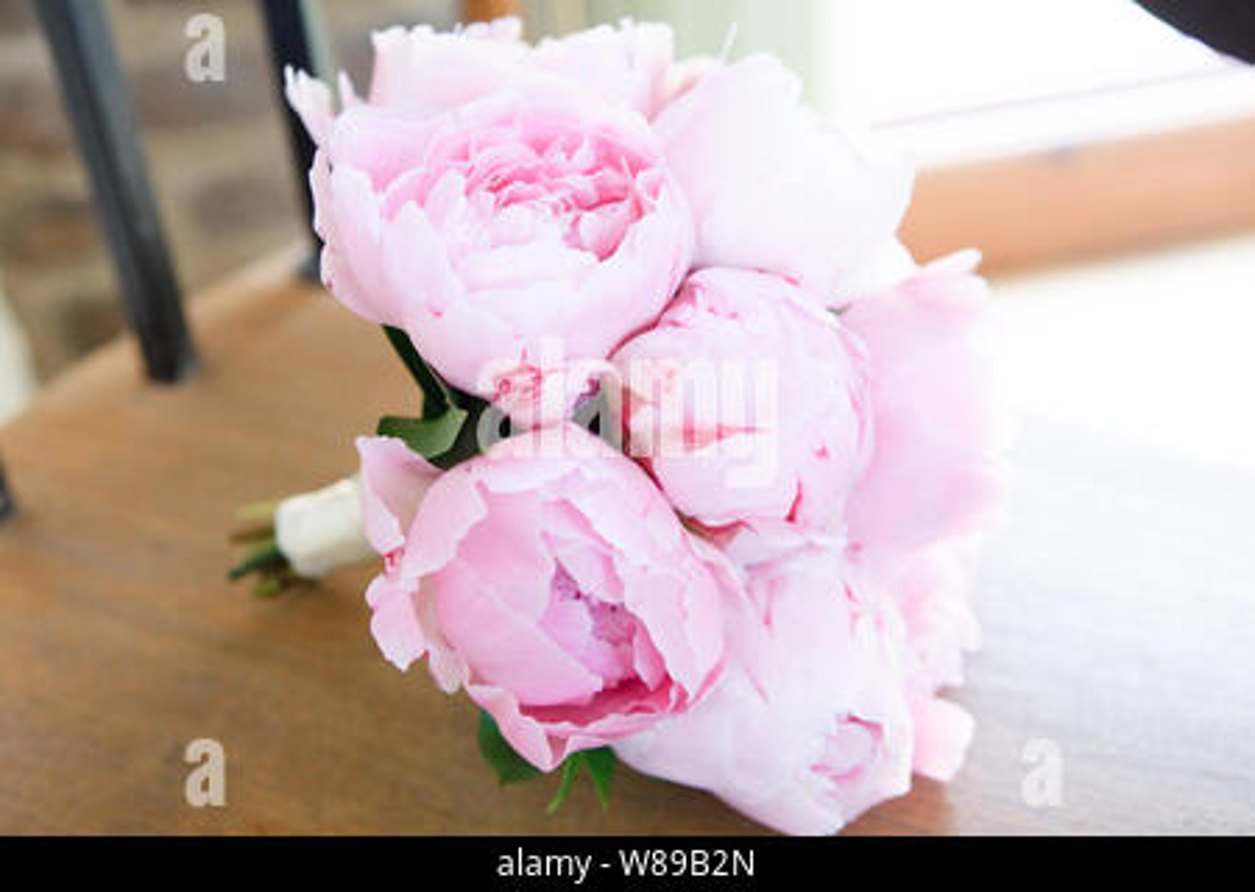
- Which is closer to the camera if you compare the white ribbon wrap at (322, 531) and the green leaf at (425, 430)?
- The green leaf
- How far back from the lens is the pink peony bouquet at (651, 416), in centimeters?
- 49.2cm
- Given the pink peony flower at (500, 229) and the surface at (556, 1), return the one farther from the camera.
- The surface at (556, 1)
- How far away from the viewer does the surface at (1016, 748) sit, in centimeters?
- 59.5cm
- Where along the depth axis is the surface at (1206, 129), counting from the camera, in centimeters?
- 92.4cm
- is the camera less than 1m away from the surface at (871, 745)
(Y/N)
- Y
